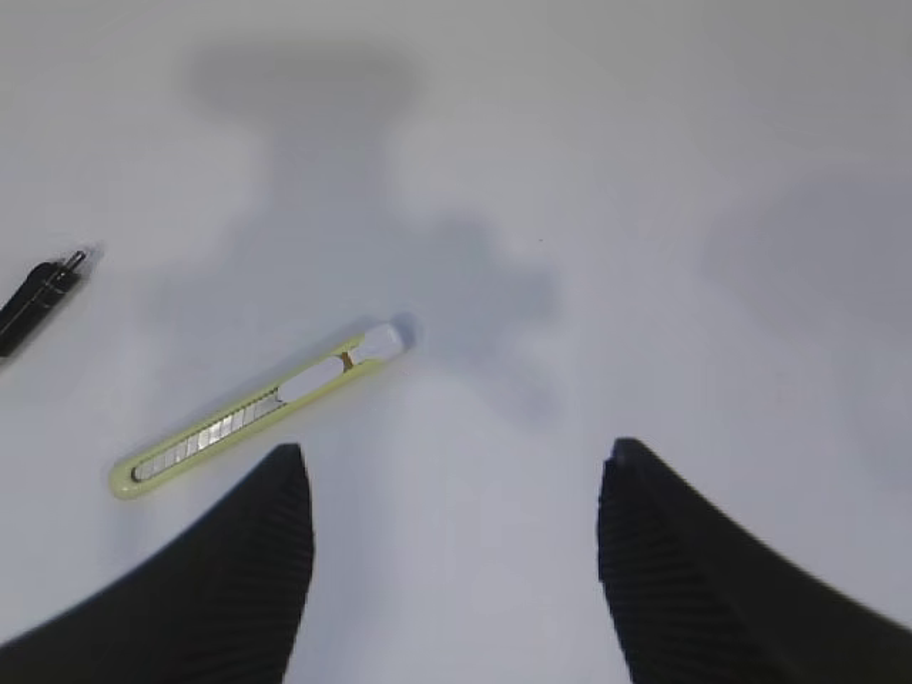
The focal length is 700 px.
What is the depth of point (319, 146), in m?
0.298
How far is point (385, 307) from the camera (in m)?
0.291
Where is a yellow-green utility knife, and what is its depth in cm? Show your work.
Pixel: (232, 423)
Opposite edges: (112, 488), (400, 335)
Apparent size = sqrt((400 - 112)^2 + (488 - 335)^2) = 326 px
Actual size: about 12.7 cm
Distance = focal length * actual size / apparent size = 700 * 12.7 / 326 = 27.3 cm
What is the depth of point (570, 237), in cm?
29.4
